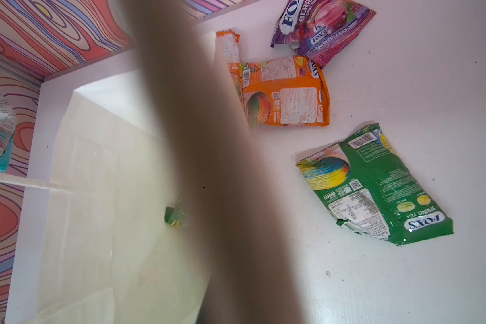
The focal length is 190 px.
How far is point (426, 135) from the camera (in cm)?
28.3
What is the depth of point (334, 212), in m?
0.28
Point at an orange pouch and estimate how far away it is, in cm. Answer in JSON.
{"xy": [284, 87], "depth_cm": 32.9}
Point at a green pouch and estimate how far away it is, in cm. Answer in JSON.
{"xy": [362, 181], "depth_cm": 26.8}
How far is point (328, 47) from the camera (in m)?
0.32
